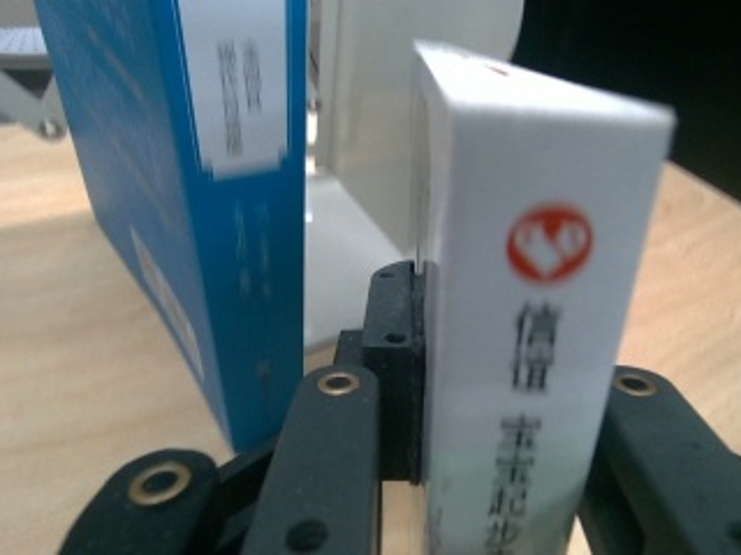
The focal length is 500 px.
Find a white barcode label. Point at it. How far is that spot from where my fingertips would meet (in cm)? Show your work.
Where the fingertips would meet: pixel (450, 306), depth: about 11.2 cm
White barcode label: pixel (235, 28), depth: about 9.1 cm
Ahead = object depth - fingertip depth = 9.1 - 11.2 = -2.1 cm
Right of the fingertips: about -4.1 cm
Down from the fingertips: about -5.2 cm
Distance = sqrt(ahead^2 + right^2 + down^2) = sqrt((-2.1)^2 + (-4.1)^2 + (-5.2)^2) = 6.9 cm
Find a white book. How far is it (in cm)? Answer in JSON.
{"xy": [540, 149], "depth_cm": 4.7}
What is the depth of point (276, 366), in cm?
16.2
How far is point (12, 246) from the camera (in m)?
0.245
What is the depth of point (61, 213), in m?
0.268
